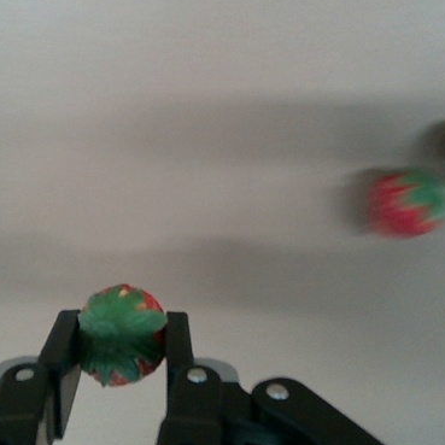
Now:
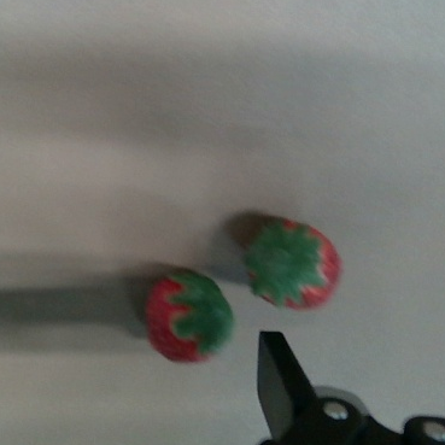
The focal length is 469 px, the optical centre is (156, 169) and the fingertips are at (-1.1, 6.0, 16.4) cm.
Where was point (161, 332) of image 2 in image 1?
[391, 210]
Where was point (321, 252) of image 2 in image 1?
out of view
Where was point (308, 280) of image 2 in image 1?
out of view
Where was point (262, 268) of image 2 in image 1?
out of view
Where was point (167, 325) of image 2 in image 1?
[395, 205]
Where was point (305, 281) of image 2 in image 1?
out of view
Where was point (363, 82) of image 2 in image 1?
out of view
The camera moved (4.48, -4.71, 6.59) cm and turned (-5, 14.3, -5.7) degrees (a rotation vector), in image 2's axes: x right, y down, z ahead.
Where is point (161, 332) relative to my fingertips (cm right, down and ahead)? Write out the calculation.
Match in image 1: (391, 210)
Lens distortion: small
Corrected for the turn = (391, 210) rotated by (5, -14.3, 5.7) degrees = (255, 183)
Disparity in y = 183 - 332 = -149 px
Pixels from centre = 183 - 169 = 14 px
Depth = (focal length · move down - pixels from centre · move ahead) / disparity = (469 · (-4.71) - 14 · 6.59) / (-149) = (-2208.99 - 92.26) / (-149) = -2301.25 / (-149) = 15.4 cm
Right of the camera = (x - centre x) · depth / focal length = (161 - 156) · 15.4 / 469 = 0.2 cm
Down from the camera = (y - centre y) · depth / focal length = (332 - 169) · 15.4 / 469 = 5.4 cm
From the fingertips = (right, down, depth) - fingertips = (0.2, 5.4, 15.4) - (-1.1, 6.0, 16.4) = (1.3, -0.6, -1.0) cm
Would closing now pinch that exact spot? yes
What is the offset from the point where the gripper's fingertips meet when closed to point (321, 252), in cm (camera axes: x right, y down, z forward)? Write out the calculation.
Match in image 1: out of view, so can't triangulate
Estimated depth ≈ 15.4 cm
Right of the camera = (x - centre x) · depth / focal length = (321 - 156) · 15.4 / 469 = 5.4 cm
Down from the camera = (y - centre y) · depth / focal length = (252 - 169) · 15.4 / 469 = 2.7 cm
From the fingertips = (right, down, depth) - fingertips = (5.4, 2.7, 15.4) - (-1.1, 6.0, 16.4) = (6.5, -3.3, -1.0) cm
Would closing now pinch that exact spot? no
